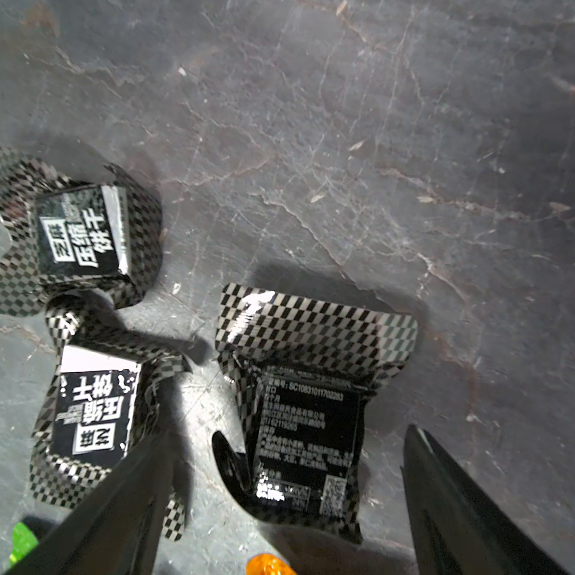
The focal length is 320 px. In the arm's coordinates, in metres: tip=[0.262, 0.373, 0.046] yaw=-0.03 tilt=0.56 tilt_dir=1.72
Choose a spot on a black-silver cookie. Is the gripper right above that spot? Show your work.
Black-silver cookie: at (301, 398)
Where the gripper would land: (288, 440)
Offset right in the image ≈ 0.005 m
Offset up in the image ≈ 0.013 m
Image right, in the arm's axes = (cos(yaw), sin(yaw)) = (cos(-0.03), sin(-0.03)) = (1.000, -0.030)
Image up, in the arm's axes = (-sin(yaw), cos(yaw)) = (0.030, 1.000)
Move = offset right * image right + offset up * image up = 0.005 * (1.000, -0.030) + 0.013 * (0.030, 1.000) = (0.005, 0.013) m
Goal = tip + move = (0.262, 0.373) + (0.005, 0.013) = (0.267, 0.386) m
Length of the move = sqrt(0.005^2 + 0.013^2) = 0.014 m
Lined up (within 0.02 m)? 0.014 < 0.02, so yes
